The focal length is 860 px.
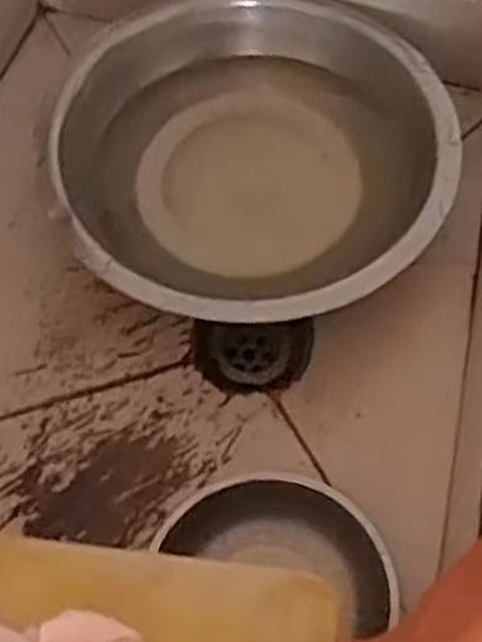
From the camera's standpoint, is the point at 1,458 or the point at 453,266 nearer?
the point at 1,458

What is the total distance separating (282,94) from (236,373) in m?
0.303

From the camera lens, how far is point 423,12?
0.863 meters

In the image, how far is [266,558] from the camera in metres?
0.683

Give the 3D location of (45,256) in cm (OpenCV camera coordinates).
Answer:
(-18.6, -6.2, 83.7)

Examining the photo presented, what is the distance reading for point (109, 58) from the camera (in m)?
0.870

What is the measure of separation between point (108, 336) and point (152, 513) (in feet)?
0.584

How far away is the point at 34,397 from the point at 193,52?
387 mm

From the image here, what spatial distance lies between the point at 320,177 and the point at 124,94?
0.218 metres

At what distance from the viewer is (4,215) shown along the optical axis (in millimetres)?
863

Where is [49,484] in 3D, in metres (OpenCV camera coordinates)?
(-0.155, 0.133, 0.723)

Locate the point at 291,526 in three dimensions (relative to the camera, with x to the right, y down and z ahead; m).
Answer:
(0.040, 0.160, 0.685)

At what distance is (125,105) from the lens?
884 mm

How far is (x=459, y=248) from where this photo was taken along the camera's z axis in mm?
814

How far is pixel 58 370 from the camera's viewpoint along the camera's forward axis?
784 millimetres

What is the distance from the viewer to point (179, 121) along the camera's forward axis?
2.892 ft

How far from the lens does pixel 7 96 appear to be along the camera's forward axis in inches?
36.80

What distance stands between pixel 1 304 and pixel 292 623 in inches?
17.12

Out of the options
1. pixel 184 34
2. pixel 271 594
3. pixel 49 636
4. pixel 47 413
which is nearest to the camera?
pixel 49 636

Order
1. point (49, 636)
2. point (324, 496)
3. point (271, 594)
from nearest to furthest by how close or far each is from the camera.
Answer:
point (49, 636)
point (271, 594)
point (324, 496)

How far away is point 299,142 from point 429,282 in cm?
19.9
